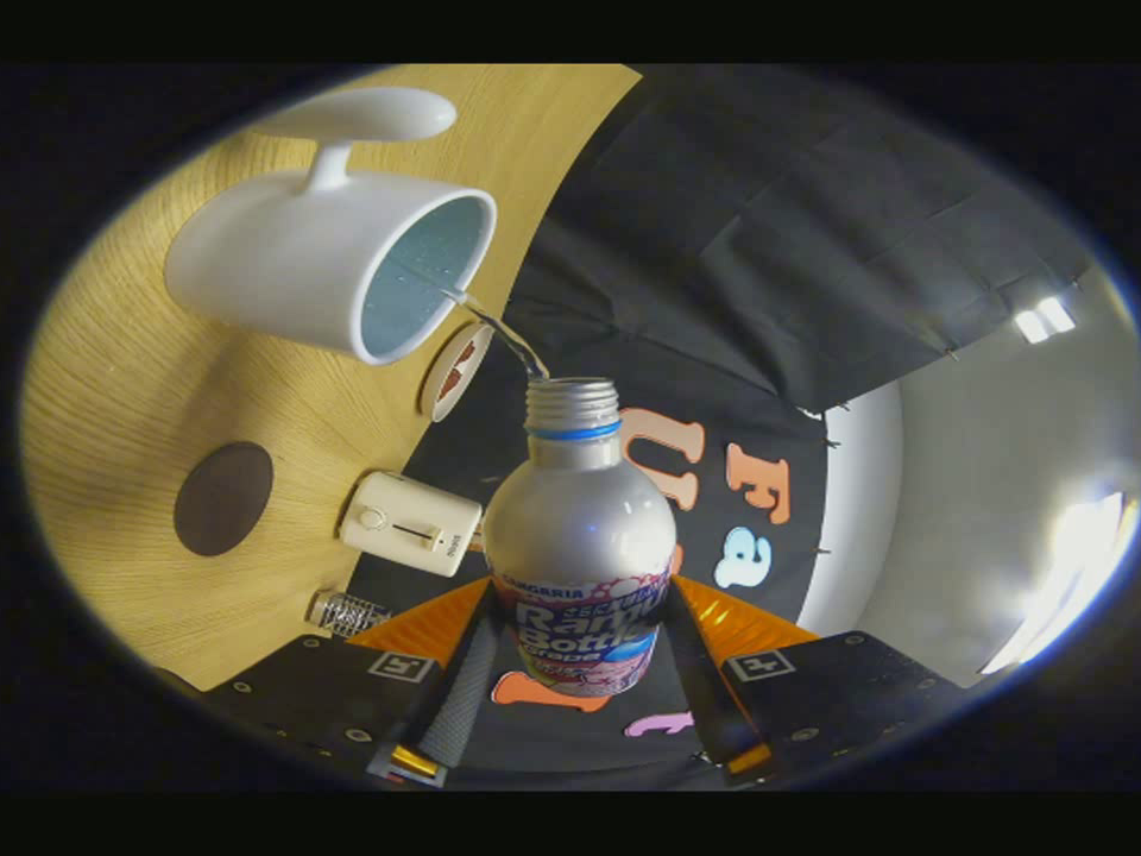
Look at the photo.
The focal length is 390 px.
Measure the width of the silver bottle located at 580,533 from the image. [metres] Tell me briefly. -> Measured across, the silver bottle located at 580,533 comes to 0.059m.
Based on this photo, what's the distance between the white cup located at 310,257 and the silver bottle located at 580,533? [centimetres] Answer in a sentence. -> The 3D distance between the white cup located at 310,257 and the silver bottle located at 580,533 comes to 10.0cm.
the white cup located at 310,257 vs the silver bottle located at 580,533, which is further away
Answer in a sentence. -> Of the two, the white cup located at 310,257 and the silver bottle located at 580,533, the farther is the silver bottle.
